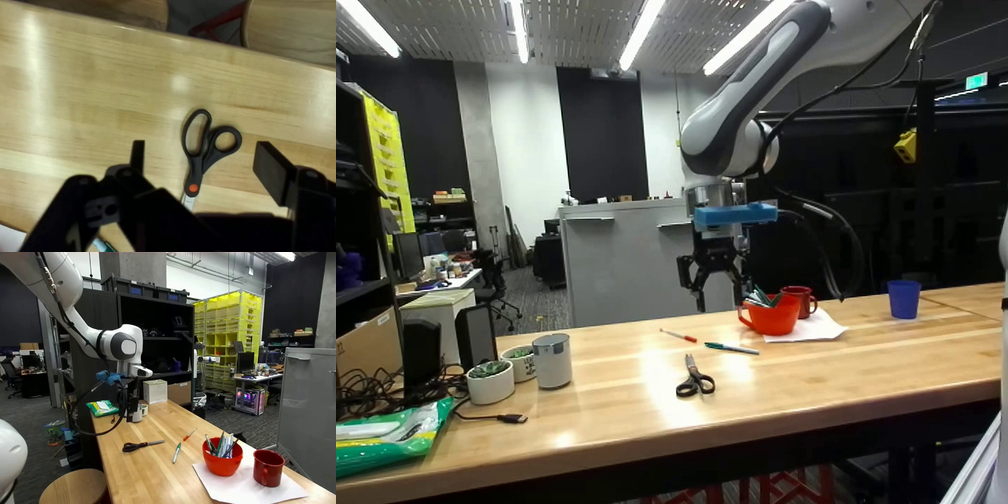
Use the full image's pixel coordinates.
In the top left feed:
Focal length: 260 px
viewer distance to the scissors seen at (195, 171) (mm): 324
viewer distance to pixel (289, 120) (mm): 332
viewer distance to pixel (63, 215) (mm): 88
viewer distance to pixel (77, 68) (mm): 302
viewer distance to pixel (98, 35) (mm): 296
